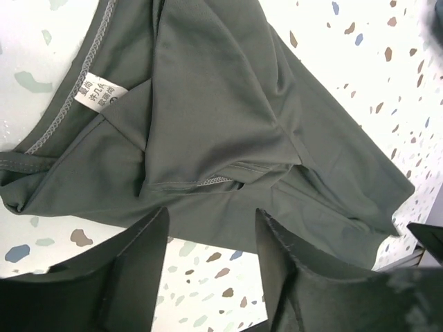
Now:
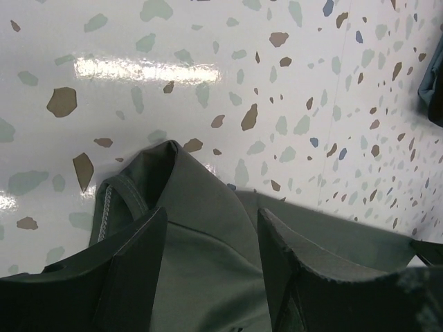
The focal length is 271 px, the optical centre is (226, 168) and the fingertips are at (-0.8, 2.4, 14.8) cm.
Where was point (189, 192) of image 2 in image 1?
out of view
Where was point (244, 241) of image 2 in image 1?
[261, 57]
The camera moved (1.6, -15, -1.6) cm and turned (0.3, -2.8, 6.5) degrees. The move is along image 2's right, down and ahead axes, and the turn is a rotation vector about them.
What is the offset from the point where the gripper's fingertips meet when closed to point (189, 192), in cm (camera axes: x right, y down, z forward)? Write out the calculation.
Match in image 1: out of view, so can't triangulate
Depth by eye ≈ 19.0 cm
Right of the camera = (x - centre x) × depth / focal length = (189 - 226) × 19.0 / 271 = -2.6 cm
Down from the camera = (y - centre y) × depth / focal length = (192 - 168) × 19.0 / 271 = 1.7 cm
Offset = (right, down, depth) - fingertips = (-2.6, 1.7, 19.0) - (-0.8, 2.4, 14.8) = (-1.8, -0.7, 4.2) cm
Between the fingers? no
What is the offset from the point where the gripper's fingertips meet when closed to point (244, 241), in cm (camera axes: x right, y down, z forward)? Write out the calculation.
Match in image 1: (261, 57)
Lens distortion: small
With the camera's turn undone = (261, 57) rotated by (-0.3, 2.8, -6.5) degrees = (262, 54)
Disparity in y = 54 - 241 = -187 px
Pixels from centre = 54 - 168 = -114 px
Depth = (focal length × move down - pixels from centre × move ahead) / disparity = (271 × (-15) - (-114) × (-1.6)) / (-187) = (-4065 - 182.4) / (-187) = -4247.4 / (-187) = 22.7 cm
Right of the camera = (x - centre x) × depth / focal length = (244 - 226) × 22.7 / 271 = 1.5 cm
Down from the camera = (y - centre y) × depth / focal length = (241 - 168) × 22.7 / 271 = 6.1 cm
Offset = (right, down, depth) - fingertips = (1.5, 6.1, 22.7) - (-0.8, 2.4, 14.8) = (2.3, 3.7, 7.9) cm
Between the fingers? no
